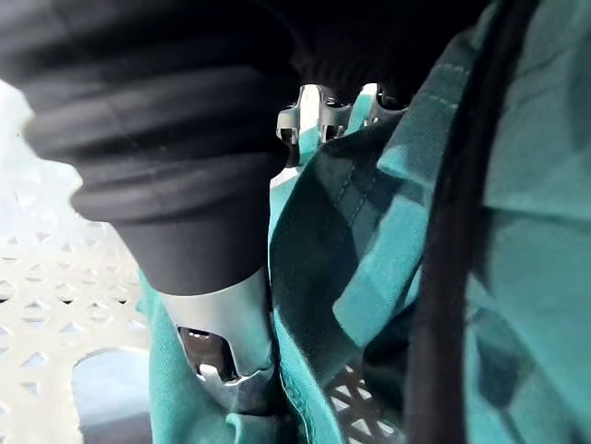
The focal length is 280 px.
How far off is the point at 453,322 from whoever took this picture in cm? Answer in JSON. -> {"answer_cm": 6.0}
ok so the point at 106,26 and the point at 468,203, which one is further away from the camera in this shot
Answer in JSON. -> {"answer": "point at 468,203"}
From where this photo was taken, how far away is the point at 442,136 in cm? Answer in JSON. -> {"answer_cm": 6.8}
From the camera, how far is the point at 138,161 in cm? Answer in JSON. -> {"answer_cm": 4.9}
What's the camera depth reading for the point at 238,232 in cm? Answer in JSON. -> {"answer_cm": 6.0}
How far is the point at 247,77 from me, looking through this camera in cm? Answer in JSON. -> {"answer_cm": 4.7}
I want to know how far the point at 138,161 is from the point at 468,203. (Unit: cm) Answer in JSON. -> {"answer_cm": 6.8}
